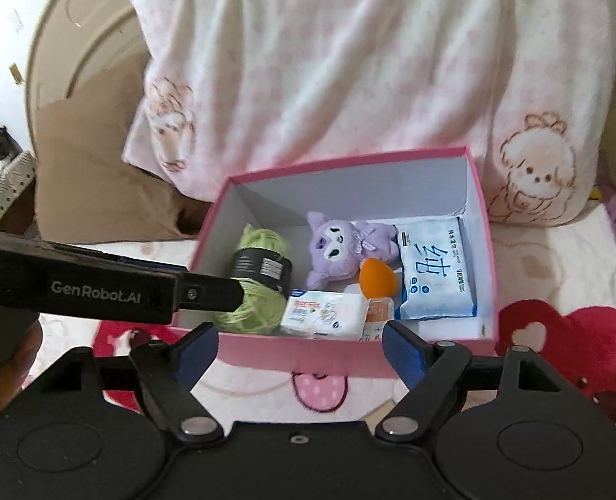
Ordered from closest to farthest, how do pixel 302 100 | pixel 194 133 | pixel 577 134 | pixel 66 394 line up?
pixel 66 394 → pixel 577 134 → pixel 302 100 → pixel 194 133

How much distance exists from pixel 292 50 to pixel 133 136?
11.40 inches

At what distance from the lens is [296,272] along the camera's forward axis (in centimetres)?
41.2

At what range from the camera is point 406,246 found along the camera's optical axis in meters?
0.36

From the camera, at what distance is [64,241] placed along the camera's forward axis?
0.66 m

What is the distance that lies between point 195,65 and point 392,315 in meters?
0.37

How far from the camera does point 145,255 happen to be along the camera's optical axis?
534mm

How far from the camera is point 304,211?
0.43 meters

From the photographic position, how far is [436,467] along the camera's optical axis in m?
0.05

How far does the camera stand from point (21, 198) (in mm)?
1089

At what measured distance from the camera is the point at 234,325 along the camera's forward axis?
0.33 metres

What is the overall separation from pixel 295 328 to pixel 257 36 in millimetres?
322

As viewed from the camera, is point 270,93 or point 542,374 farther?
point 270,93

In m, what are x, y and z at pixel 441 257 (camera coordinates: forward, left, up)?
(0.349, -0.144, -0.007)

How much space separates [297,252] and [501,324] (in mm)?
259

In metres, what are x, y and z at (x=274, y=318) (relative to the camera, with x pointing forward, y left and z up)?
(0.341, 0.034, -0.069)

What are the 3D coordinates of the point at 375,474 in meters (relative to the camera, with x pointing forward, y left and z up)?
(0.046, -0.011, -0.036)

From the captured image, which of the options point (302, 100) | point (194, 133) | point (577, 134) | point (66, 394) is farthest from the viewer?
point (194, 133)

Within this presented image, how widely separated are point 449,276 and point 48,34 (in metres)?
0.95

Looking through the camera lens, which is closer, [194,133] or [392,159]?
[392,159]

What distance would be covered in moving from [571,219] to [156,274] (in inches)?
16.89

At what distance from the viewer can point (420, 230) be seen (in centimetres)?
37.7
